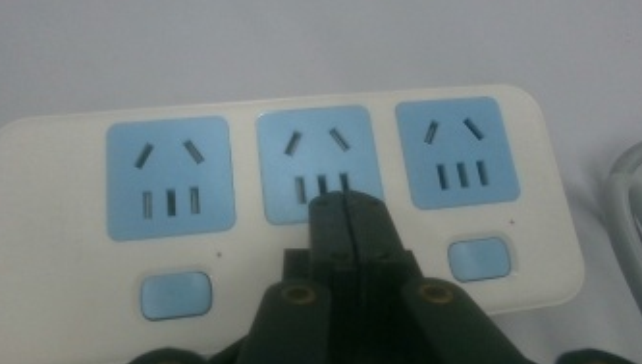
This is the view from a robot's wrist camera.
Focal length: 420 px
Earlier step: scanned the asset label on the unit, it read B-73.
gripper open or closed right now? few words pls Closed, or very nearly
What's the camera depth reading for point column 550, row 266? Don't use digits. Twelve centimetres.
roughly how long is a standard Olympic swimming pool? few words 50 metres
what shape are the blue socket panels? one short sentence The blue socket panels are roughly square.
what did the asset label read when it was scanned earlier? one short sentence The asset label read B-73.
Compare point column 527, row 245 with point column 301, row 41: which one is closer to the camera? Point column 527, row 245.
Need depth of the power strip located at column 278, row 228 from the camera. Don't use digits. Eleven centimetres.
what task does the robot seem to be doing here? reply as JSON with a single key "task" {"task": "reaching toward or interacting with a power strip"}
